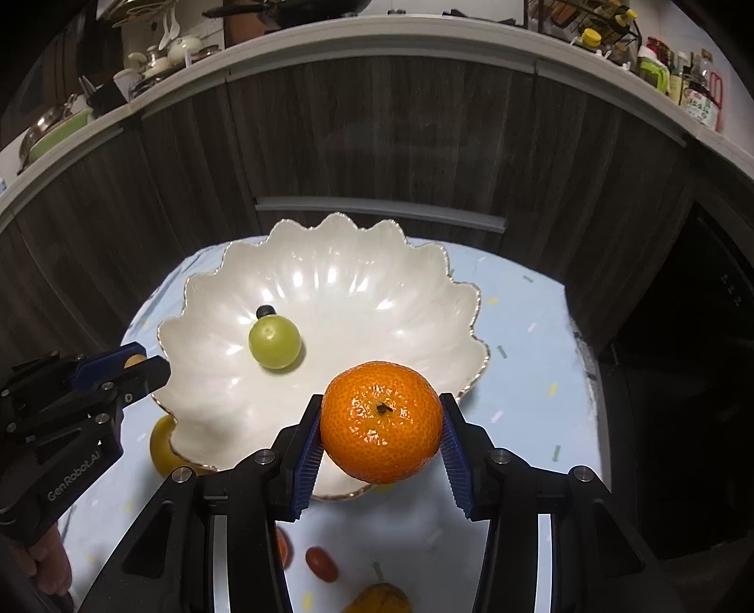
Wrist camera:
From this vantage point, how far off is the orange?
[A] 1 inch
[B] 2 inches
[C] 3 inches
C
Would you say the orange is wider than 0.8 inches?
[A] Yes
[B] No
A
